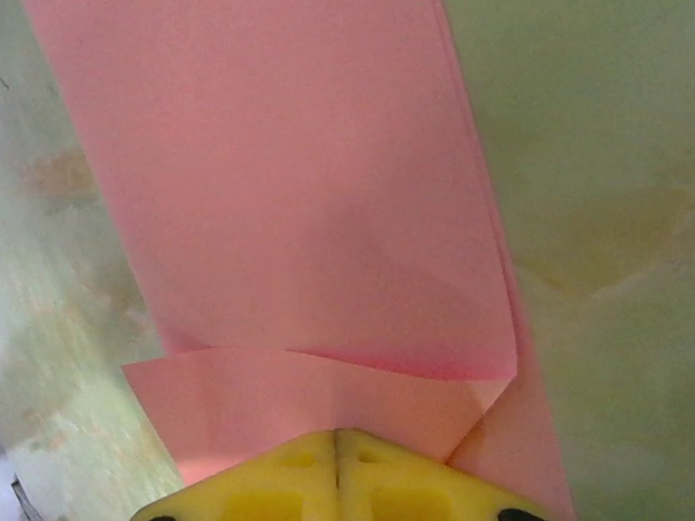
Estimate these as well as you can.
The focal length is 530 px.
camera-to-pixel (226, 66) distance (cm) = 8
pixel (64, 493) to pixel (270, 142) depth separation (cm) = 28
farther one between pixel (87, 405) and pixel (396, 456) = pixel (87, 405)
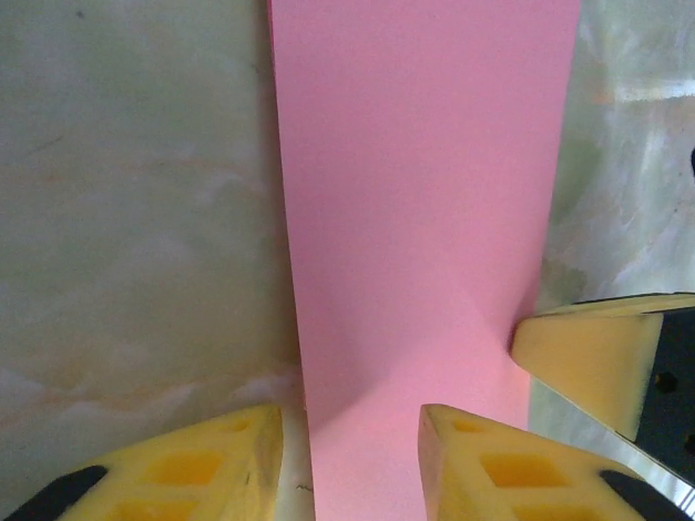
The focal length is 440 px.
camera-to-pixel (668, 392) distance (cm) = 12
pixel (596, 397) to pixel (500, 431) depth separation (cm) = 5
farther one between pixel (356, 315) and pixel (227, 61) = pixel (356, 315)
